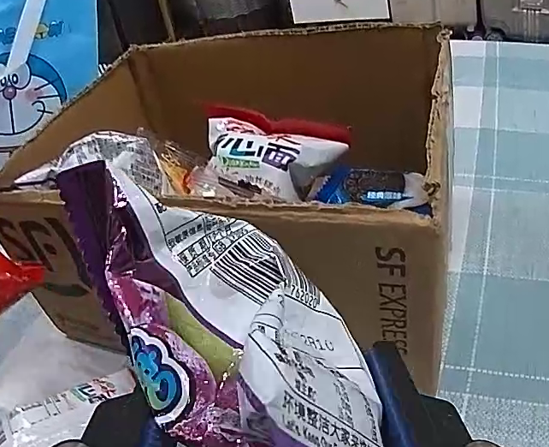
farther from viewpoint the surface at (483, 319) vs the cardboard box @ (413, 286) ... surface at (483, 319)
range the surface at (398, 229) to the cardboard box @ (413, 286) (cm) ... 2.4
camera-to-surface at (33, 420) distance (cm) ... 17.6
